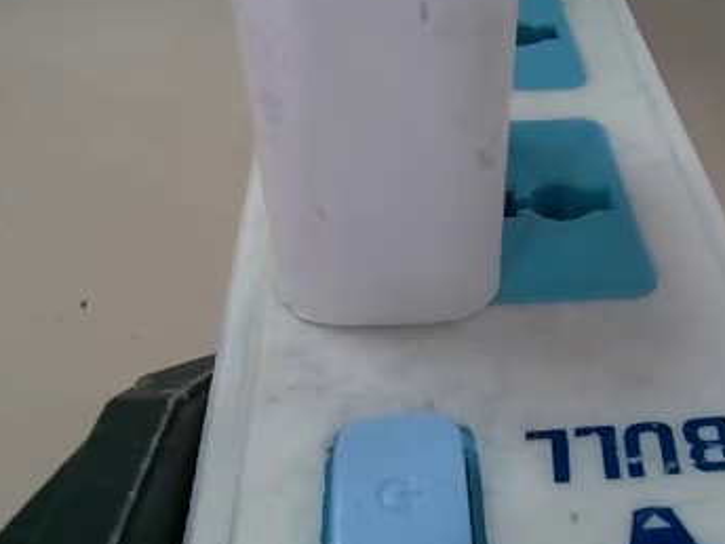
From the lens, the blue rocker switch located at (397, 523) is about 6 cm away.
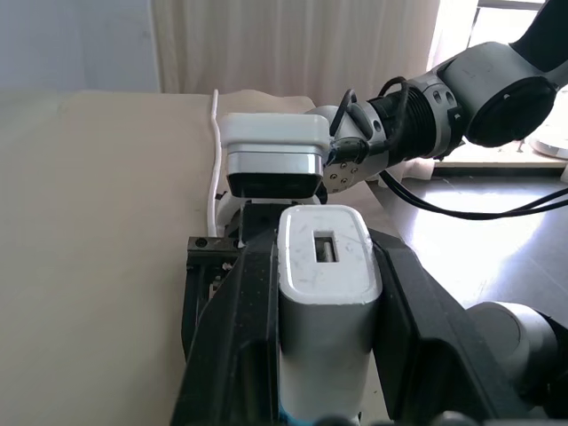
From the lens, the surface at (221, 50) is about 116 cm away.
